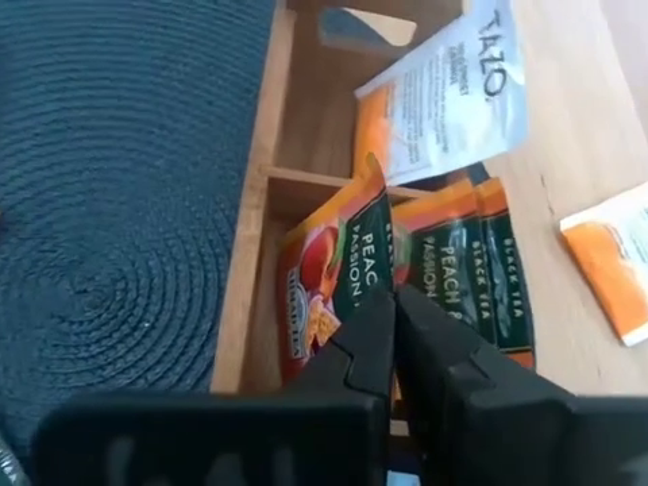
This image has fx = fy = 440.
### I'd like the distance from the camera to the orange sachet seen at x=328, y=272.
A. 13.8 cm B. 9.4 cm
A

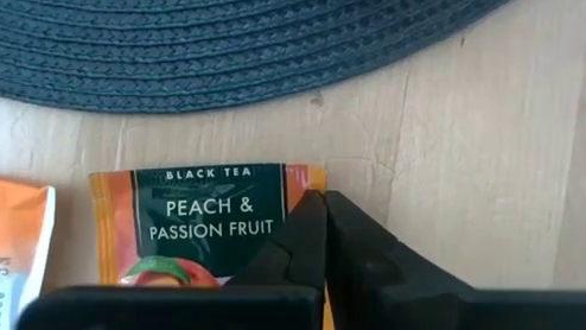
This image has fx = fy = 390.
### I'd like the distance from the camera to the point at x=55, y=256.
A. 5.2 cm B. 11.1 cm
B

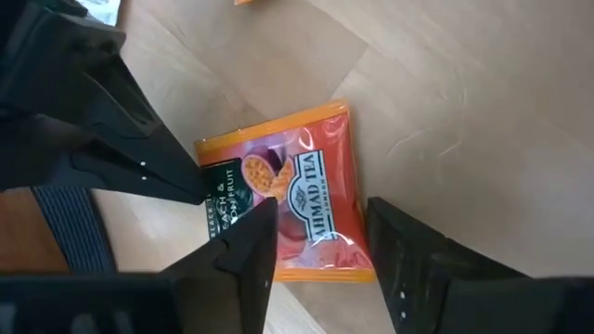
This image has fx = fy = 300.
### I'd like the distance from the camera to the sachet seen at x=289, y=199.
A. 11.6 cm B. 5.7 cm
A

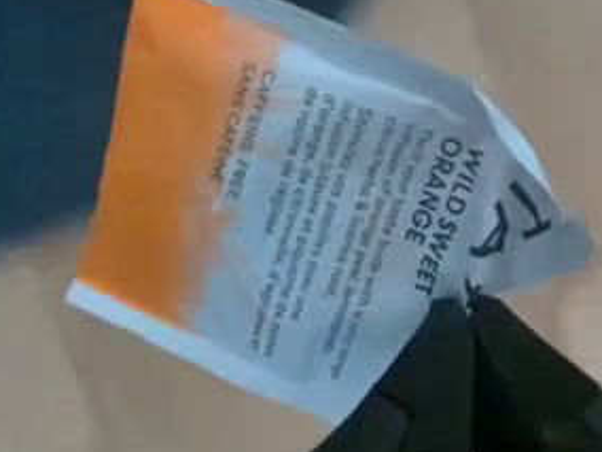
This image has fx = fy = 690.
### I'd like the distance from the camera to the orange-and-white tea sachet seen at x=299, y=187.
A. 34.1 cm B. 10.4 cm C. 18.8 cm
B

